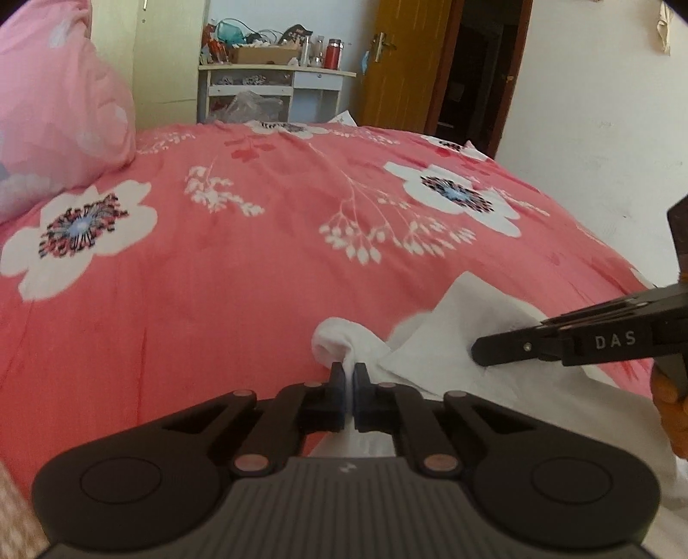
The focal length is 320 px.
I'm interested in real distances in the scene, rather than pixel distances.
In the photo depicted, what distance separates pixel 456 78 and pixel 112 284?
105.77 inches

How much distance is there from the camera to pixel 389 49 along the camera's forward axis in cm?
147.4

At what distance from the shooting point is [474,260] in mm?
323

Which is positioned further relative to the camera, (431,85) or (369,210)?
(431,85)

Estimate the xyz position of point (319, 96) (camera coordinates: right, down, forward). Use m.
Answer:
(-0.147, -1.124, 1.589)

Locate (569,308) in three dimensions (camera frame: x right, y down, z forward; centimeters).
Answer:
(24.5, 1.6, 28.9)

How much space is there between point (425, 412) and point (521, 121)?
6.164ft

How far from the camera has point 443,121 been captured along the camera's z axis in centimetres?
230.1

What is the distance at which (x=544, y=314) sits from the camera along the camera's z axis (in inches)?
10.65

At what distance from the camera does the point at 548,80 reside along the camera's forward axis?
3.710 ft

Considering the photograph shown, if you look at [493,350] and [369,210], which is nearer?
[493,350]

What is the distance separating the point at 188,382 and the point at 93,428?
0.07 m

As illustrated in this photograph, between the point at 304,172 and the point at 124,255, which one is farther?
the point at 304,172

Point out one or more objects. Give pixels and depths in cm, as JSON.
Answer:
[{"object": "white garment", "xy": [456, 339], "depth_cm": 20.2}, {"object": "wooden door", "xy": [400, 65], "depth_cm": 160.0}, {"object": "pink flowered bed cover", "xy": [259, 257], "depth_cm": 26.8}]

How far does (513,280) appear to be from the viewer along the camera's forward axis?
0.31m

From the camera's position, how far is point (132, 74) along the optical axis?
1.04m

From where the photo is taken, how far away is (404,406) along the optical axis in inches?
3.32

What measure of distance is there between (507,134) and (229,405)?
1948mm
